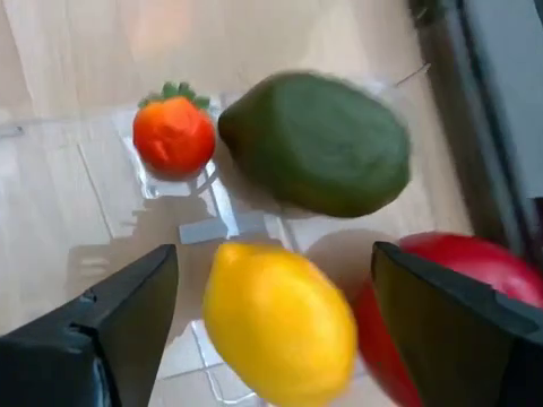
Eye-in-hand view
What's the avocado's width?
0.068 meters
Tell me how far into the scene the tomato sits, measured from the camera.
0.115 meters
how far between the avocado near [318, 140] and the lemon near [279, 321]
0.063 meters
